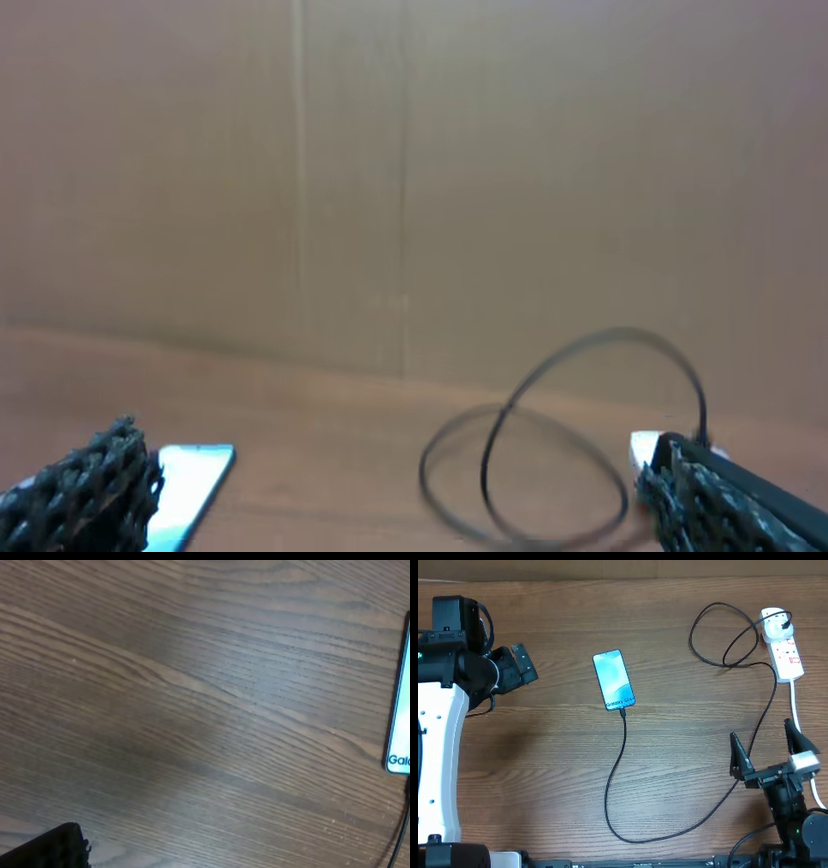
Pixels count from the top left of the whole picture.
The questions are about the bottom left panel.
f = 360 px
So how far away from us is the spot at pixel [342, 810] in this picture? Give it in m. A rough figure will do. Approx. 0.33 m
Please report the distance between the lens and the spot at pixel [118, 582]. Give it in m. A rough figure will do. Approx. 0.30 m
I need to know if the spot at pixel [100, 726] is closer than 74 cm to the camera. Yes
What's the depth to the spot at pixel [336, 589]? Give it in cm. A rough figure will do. Approx. 31 cm
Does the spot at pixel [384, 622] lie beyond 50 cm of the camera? No
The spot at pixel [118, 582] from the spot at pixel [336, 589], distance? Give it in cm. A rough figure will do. Approx. 19 cm
